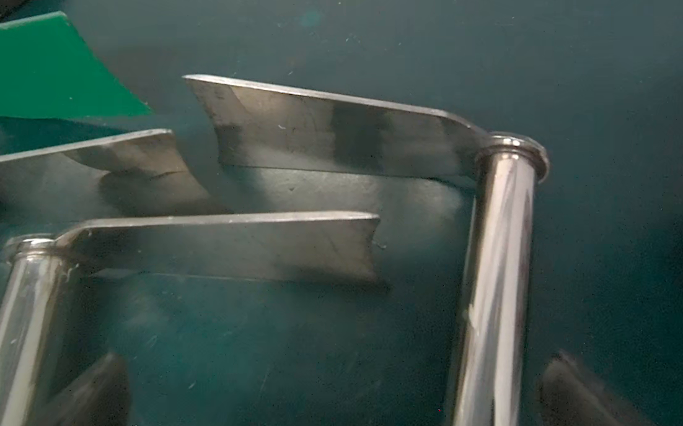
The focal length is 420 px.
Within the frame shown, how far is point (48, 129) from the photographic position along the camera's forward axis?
0.21 m

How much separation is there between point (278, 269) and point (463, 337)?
0.07 metres

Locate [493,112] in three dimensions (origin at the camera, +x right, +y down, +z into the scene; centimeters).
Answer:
(7.7, -4.8, 21.0)

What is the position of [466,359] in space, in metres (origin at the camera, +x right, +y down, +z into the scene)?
(0.038, 0.040, 0.137)

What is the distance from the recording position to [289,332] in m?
0.17

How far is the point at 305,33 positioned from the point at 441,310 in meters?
0.17

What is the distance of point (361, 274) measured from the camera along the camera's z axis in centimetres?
16.7

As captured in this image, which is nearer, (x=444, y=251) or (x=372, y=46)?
(x=444, y=251)

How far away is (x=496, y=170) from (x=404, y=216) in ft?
0.14

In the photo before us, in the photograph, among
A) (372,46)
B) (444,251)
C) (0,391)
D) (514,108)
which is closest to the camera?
(0,391)

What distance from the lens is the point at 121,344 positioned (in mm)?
165

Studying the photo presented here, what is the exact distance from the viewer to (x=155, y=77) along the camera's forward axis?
0.751 ft

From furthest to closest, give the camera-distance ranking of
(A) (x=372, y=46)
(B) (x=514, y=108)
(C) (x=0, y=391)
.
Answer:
(A) (x=372, y=46) → (B) (x=514, y=108) → (C) (x=0, y=391)

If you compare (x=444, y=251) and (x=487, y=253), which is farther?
(x=444, y=251)

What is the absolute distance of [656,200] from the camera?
184mm

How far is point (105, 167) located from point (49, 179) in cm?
2.7

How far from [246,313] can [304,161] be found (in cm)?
6.6

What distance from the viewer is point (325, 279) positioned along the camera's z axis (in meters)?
0.17

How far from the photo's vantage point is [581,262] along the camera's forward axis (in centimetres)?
17.4

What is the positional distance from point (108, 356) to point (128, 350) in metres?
0.08

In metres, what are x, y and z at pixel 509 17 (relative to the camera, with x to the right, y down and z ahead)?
(0.102, -0.111, 0.242)

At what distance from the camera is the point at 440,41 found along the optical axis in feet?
0.77

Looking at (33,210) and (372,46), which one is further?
(372,46)
